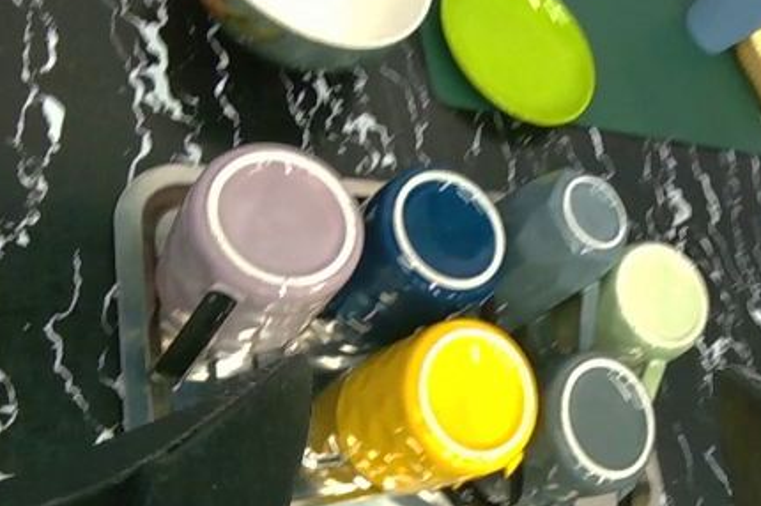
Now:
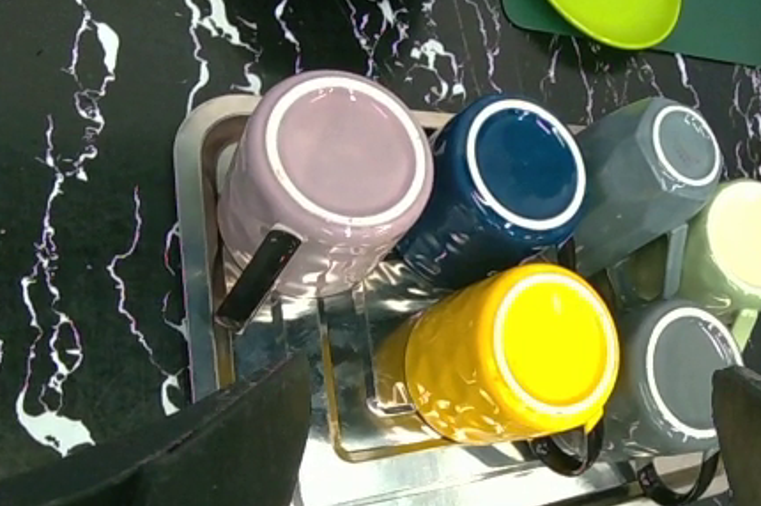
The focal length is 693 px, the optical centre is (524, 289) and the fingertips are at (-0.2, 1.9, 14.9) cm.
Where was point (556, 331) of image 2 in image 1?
[477, 381]
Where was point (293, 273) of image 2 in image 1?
[229, 331]
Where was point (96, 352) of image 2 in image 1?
[30, 409]
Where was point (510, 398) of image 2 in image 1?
[436, 445]
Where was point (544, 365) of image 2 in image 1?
[467, 412]
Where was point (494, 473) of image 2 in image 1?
out of view
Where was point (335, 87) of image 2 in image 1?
[272, 161]
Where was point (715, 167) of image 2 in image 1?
[621, 231]
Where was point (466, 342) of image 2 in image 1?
[394, 393]
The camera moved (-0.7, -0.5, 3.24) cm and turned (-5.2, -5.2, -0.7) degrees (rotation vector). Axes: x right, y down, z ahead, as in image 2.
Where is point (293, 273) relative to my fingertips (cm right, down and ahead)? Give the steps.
Same point in image 1: (229, 331)
Lens distortion: small
Corrected for the turn = (229, 331) rotated by (5.2, 5.2, 0.7) degrees = (301, 265)
Shift in x = 301 - 293 = 8 px, too small to triangulate
Depth by eye ≈ 32.3 cm
Right of the camera = (x - centre x) · depth / focal length = (293 - 524) · 32.3 / 693 = -10.8 cm
Down from the camera = (y - centre y) · depth / focal length = (273 - 289) · 32.3 / 693 = -0.7 cm
From the fingertips = (right, down, depth) - fingertips = (-10.8, -0.7, 32.3) - (-0.2, 1.9, 14.9) = (-10.6, -2.6, 17.4) cm
Between the fingers? no
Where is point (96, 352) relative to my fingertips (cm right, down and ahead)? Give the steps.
Same point in image 1: (30, 409)
Lens distortion: small
Corrected for the turn = (30, 409) rotated by (5.2, 5.2, 0.7) degrees = (123, 335)
Shift in x = 123 - 96 = 27 px
Pixels from centre = 123 - 524 = -401 px
Depth = (focal length · move right - pixels from centre · move ahead) / shift = (693 · (-0.7) - (-401) · 3.24) / 27 = (-485.1 - (-1299.24)) / 27 = 814.14 / 27 = 30.2 cm
Right of the camera ≈ -18.9 cm
Down from the camera ≈ 2.8 cm
From the fingertips = (right, down, depth) - fingertips = (-18.9, 2.8, 30.2) - (-0.2, 1.9, 14.9) = (-18.7, 0.9, 15.3) cm
Between the fingers? no
